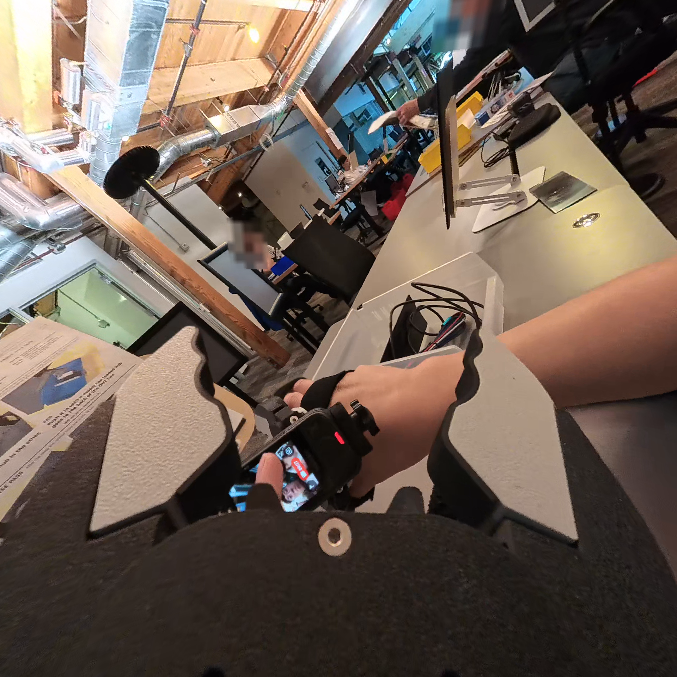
Depth comparison of point 161,84 and point 520,187: the farther is point 161,84.
The range from the camera to point 227,322 is 3.2 m.
Measured from the camera, the closer of point 367,460 and point 94,285 is point 367,460.
The distance from the camera to point 191,107 is 4.4 m.
